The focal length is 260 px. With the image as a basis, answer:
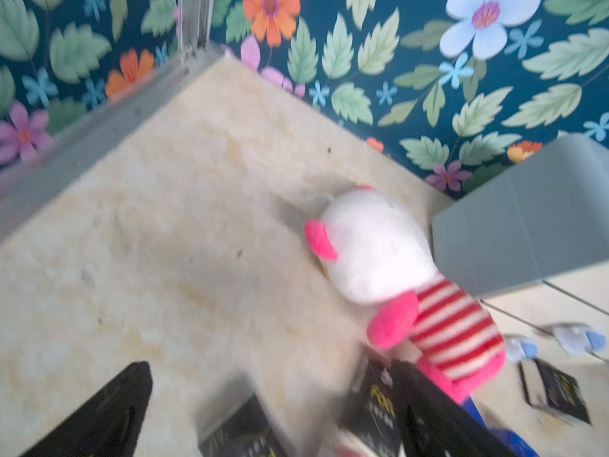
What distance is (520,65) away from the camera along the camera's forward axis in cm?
33.6

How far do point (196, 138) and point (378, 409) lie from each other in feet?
1.042

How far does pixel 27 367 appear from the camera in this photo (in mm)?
152

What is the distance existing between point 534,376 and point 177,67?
1.912 feet

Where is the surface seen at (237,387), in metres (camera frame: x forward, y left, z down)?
(0.200, 0.055, 0.120)

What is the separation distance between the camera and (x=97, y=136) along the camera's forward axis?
254mm

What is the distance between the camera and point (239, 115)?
347 millimetres

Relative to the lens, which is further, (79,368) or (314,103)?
(314,103)

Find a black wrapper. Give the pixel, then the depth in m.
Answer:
(380,403), 0.219 m

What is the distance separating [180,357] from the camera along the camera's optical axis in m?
0.192

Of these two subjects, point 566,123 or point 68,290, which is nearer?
point 68,290

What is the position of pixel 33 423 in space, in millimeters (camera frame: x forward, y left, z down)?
(143, 174, 117)

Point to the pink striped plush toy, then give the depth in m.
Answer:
[375,253], 0.221 m

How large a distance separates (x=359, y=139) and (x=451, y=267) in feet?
0.757

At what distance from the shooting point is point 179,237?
0.233m

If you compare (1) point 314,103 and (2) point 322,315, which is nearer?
(2) point 322,315

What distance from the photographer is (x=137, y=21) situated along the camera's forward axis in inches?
11.74

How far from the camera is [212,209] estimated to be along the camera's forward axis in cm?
26.0

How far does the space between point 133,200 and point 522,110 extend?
0.484 meters
